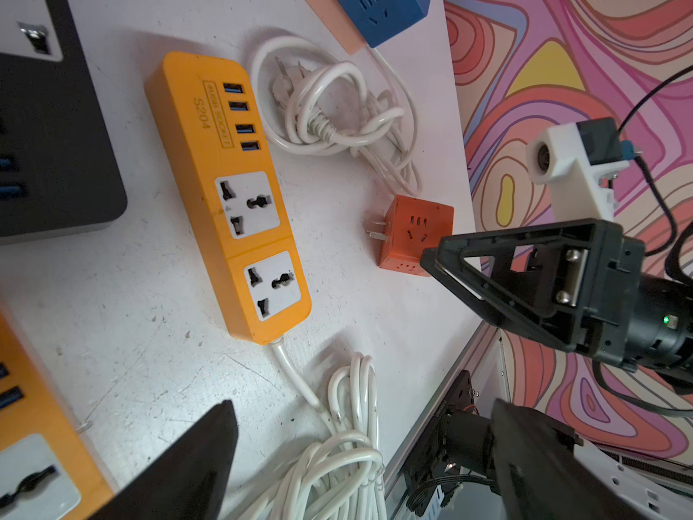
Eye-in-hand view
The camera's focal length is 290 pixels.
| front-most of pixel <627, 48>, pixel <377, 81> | pixel <377, 81> |
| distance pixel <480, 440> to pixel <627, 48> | 0.549 meters |
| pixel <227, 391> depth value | 0.197 meters |
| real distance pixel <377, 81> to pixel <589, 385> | 0.646 meters |
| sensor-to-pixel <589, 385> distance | 0.544 meters |
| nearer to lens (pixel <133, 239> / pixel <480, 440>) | pixel <133, 239> |
